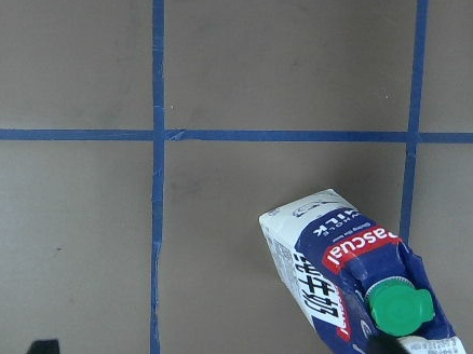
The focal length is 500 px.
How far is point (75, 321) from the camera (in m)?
0.488
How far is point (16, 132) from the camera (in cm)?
45.8
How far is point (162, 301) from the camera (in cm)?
48.7
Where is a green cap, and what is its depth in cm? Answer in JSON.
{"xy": [400, 307], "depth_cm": 29.1}
